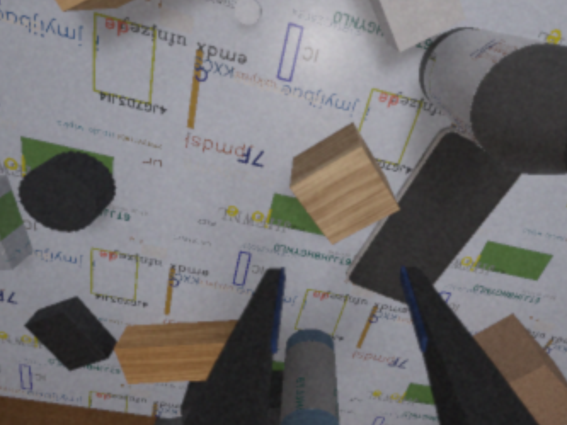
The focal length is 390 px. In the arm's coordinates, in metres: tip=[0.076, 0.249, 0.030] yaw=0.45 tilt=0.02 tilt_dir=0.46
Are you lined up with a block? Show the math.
Block: pixel (341, 184)
Going straight down, the gripper lands at: (333, 186)
Offset right in the picture ≈ 0.005 m
Offset up in the picture ≈ 0.001 m
Picture right, in the arm's axes = (cos(yaw), sin(yaw)) = (cos(0.45), sin(0.45)) = (0.900, 0.435)
Picture up, in the arm's axes = (-sin(yaw), cos(yaw)) = (-0.435, 0.900)
Move = offset right × picture right + offset up × picture up = 0.005 × (0.900, 0.435) + 0.001 × (-0.435, 0.900) = (0.004, 0.003) m
Goal = tip + move = (0.076, 0.249) + (0.004, 0.003) = (0.080, 0.252) m
Length of the move = √(0.004² + 0.003²) = 0.005 m
Lined up (within 0.02 m)? 0.005 < 0.02, so yes
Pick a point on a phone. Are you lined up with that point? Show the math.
Phone: pixel (433, 215)
Going straight down, the gripper lands at: (333, 186)
Offset right in the picture ≈ 0.083 m
Offset up in the picture ≈ -0.049 m
Picture right, in the arm's axes = (cos(yaw), sin(yaw)) = (cos(0.45), sin(0.45)) = (0.900, 0.435)
Picture up, in the arm's axes = (-sin(yaw), cos(yaw)) = (-0.435, 0.900)
Move = offset right × picture right + offset up × picture up = 0.083 × (0.900, 0.435) + (-0.049) × (-0.435, 0.900) = (0.096, -0.008) m
Goal = tip + move = (0.076, 0.249) + (0.096, -0.008) = (0.172, 0.241) m
Length of the move = √(0.096² + (-0.008)²) = 0.096 m
Lined up (within 0.02 m)? 0.096 ≥ 0.02, so no
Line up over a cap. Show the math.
Cap: pixel (247, 11)
Going straight down, the gripper lands at: (333, 186)
Offset right in the picture ≈ -0.052 m
Offset up in the picture ≈ 0.101 m
Picture right, in the arm's axes = (cos(yaw), sin(yaw)) = (cos(0.45), sin(0.45)) = (0.900, 0.435)
Picture up, in the arm's axes = (-sin(yaw), cos(yaw)) = (-0.435, 0.900)
Move = offset right × picture right + offset up × picture up = -0.052 × (0.900, 0.435) + 0.101 × (-0.435, 0.900) = (-0.091, 0.068) m
Goal = tip + move = (0.076, 0.249) + (-0.091, 0.068) = (-0.015, 0.317) m
Length of the move = √((-0.091)² + 0.068²) = 0.114 m
Lined up to begin with (within 0.02 m)? 0.114 ≥ 0.02, so no
